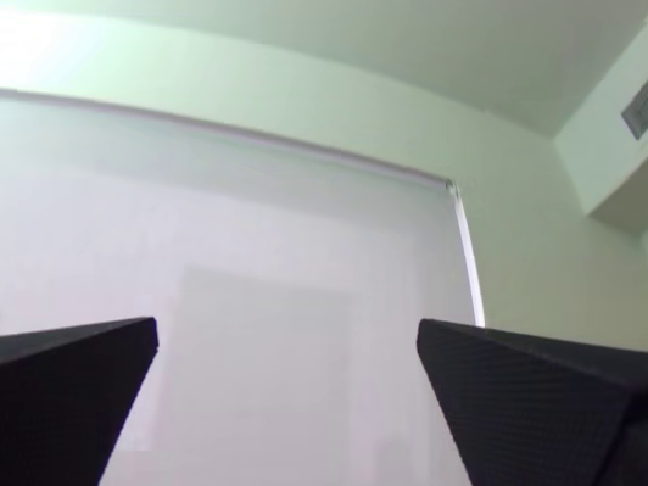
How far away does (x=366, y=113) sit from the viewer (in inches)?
43.35

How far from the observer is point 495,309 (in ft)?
2.94

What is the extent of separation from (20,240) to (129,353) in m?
0.74

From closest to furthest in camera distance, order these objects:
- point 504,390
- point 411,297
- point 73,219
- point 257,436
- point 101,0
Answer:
point 504,390 < point 257,436 < point 73,219 < point 411,297 < point 101,0

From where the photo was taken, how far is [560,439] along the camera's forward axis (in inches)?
2.04

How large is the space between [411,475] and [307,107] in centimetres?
87.3

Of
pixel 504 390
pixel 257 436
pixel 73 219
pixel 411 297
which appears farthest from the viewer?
pixel 411 297

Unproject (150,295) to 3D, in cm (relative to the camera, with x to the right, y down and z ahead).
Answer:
(-29.2, 9.1, 66.3)

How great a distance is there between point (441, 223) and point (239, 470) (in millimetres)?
696

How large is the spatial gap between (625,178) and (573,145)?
30.0cm

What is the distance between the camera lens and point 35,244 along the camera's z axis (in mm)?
627

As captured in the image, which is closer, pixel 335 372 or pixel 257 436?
pixel 257 436

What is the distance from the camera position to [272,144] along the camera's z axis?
0.93 meters

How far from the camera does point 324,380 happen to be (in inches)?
27.19

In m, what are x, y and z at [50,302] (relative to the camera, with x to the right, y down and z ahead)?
(-0.454, 0.106, 0.588)

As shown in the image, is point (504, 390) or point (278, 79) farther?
point (278, 79)

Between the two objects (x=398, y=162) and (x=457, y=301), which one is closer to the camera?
(x=457, y=301)

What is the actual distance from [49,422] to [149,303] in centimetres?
65.1

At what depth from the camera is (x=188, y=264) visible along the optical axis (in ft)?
2.35

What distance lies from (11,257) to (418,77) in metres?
1.21

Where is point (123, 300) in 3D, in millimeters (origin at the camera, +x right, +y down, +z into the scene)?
(-333, 99, 641)

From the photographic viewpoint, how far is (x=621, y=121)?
111.6 centimetres

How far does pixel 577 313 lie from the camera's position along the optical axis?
992 mm
